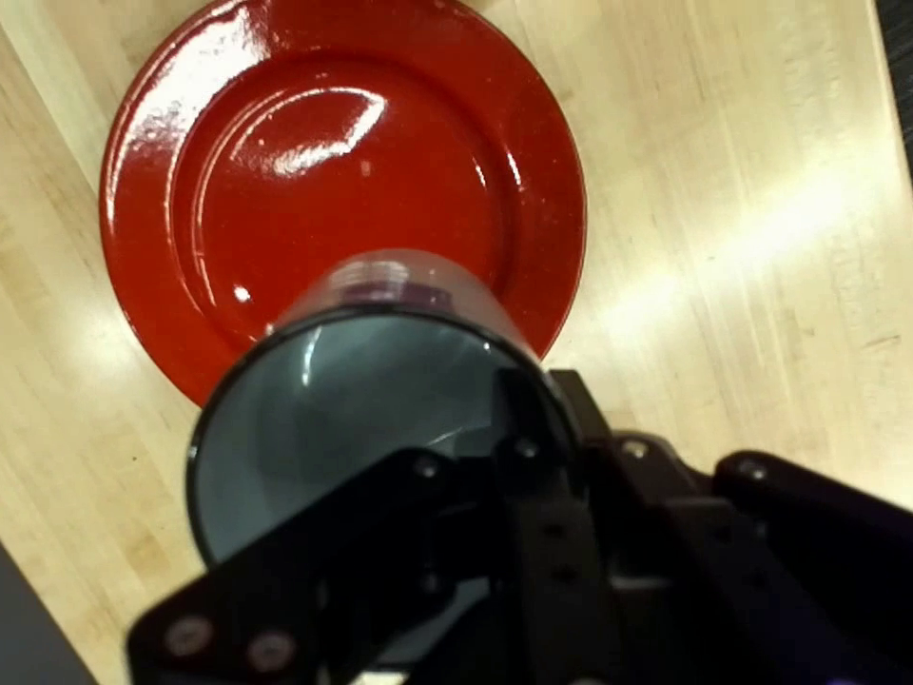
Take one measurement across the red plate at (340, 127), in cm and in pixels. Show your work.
Actual span: about 25.1 cm
Edges: (101, 218), (574, 149)
Span in pixels = sqrt((574 - 101)^2 + (218 - 149)^2) = 478 px
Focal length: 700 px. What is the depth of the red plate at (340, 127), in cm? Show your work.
Distance from the camera = focal length * actual span / span in pixels = 700 * 25.1 / 478 = 36.8 cm
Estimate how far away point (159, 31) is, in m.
0.365
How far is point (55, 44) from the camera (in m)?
0.367
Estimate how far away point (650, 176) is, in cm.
38.5
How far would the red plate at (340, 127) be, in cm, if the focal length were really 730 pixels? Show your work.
Distance from the camera = focal length * actual span / span in pixels = 730 * 25.1 / 478 = 38.3 cm
